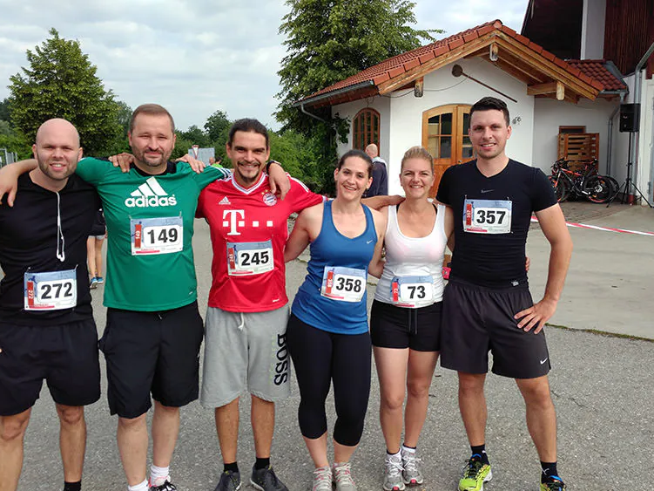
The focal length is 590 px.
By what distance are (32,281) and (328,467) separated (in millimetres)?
1716

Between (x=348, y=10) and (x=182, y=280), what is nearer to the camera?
(x=182, y=280)

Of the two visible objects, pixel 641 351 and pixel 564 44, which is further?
pixel 564 44

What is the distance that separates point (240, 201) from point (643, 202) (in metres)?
15.1

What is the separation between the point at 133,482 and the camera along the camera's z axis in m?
2.88

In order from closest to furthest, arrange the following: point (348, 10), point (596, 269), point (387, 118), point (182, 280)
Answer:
point (182, 280), point (596, 269), point (387, 118), point (348, 10)

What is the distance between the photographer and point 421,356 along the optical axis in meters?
3.10

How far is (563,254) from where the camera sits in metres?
2.97

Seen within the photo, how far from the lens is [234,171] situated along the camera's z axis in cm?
306

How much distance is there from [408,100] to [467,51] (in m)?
1.78

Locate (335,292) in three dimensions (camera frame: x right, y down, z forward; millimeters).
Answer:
(43, 235, 2939)

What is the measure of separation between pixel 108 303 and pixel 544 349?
2172mm

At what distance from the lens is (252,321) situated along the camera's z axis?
2988mm

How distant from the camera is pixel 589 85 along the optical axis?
14.0m

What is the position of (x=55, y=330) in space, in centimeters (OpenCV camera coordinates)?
(-124, 39, 266)

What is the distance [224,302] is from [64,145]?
3.45 feet

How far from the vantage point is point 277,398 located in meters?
3.03

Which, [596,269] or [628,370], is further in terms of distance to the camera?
[596,269]

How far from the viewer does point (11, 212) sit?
2.56 meters

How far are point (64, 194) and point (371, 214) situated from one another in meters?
1.50

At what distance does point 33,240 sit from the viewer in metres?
2.61

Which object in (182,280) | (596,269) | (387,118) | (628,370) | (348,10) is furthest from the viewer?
(348,10)

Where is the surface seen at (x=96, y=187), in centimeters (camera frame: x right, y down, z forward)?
(-112, -28, 283)
